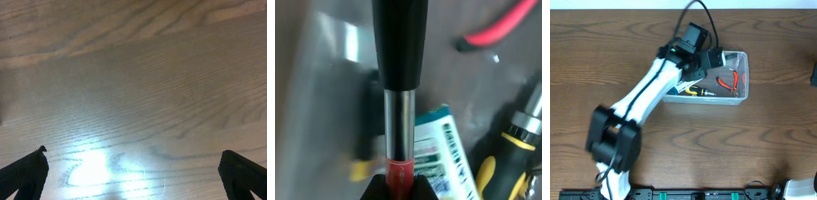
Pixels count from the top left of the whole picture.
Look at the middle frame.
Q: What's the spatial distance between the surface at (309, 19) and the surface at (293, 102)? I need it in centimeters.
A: 8.9 centimeters
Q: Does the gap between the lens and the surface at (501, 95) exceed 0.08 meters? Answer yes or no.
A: yes
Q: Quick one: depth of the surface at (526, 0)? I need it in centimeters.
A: 17.9 centimeters
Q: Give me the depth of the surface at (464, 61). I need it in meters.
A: 0.198 meters
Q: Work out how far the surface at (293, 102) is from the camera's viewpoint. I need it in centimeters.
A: 25.7 centimeters
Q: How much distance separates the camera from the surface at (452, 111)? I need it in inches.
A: 8.0 inches
